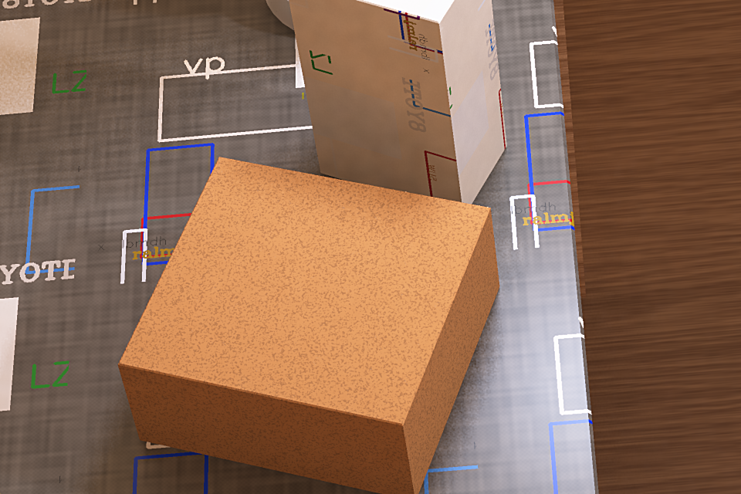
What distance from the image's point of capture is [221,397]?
153.8 cm

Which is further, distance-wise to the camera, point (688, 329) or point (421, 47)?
point (688, 329)

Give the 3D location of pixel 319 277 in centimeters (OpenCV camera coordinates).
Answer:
(-2.9, 1.7, 157.2)

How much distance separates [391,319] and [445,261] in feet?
0.164

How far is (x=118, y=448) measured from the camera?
1.602 meters

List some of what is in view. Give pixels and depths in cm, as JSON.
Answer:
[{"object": "box", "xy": [312, 326], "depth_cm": 154.9}]

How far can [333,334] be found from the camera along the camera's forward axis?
1544 mm

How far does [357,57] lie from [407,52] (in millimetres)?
38

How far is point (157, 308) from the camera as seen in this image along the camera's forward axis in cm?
157.0

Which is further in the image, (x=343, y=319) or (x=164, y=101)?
(x=164, y=101)

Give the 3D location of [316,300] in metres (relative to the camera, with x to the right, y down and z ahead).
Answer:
(-0.030, 0.030, 1.561)

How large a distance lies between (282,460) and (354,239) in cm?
13.3

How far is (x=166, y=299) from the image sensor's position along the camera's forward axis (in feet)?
5.164

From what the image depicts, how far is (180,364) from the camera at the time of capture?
154.2cm

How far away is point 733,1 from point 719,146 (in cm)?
19.6

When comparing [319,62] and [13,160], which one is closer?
[319,62]

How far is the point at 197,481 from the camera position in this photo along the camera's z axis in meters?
1.581

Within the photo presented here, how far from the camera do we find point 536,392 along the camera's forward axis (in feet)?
5.233
